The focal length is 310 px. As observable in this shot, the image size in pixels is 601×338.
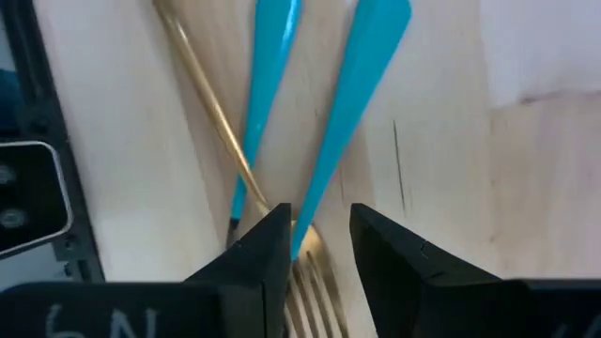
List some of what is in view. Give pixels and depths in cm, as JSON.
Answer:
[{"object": "gold fork", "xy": [211, 100], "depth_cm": 13.2}, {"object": "teal-handled fork", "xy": [349, 103], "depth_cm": 11.9}]

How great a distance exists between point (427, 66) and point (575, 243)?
0.279ft

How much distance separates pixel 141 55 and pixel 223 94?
43mm

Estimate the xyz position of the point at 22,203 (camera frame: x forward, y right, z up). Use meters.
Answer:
(0.123, -0.112, -0.014)

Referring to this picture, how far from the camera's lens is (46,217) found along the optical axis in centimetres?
13.1

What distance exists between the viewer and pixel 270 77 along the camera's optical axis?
0.404 feet

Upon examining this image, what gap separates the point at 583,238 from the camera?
0.111 metres

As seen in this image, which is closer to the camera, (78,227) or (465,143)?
(465,143)

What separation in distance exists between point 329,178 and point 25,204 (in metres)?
0.124

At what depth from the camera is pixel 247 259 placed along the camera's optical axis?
6.5 cm

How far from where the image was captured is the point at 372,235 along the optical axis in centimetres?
8.6

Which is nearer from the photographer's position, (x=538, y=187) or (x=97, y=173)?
(x=538, y=187)

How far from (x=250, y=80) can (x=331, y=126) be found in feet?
0.129

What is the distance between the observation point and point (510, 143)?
4.39 inches

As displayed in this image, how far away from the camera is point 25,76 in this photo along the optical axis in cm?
14.5

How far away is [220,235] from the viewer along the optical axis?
0.462 ft

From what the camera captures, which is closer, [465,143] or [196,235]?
[465,143]

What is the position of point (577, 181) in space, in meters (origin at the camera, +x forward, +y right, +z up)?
(0.109, 0.100, -0.005)
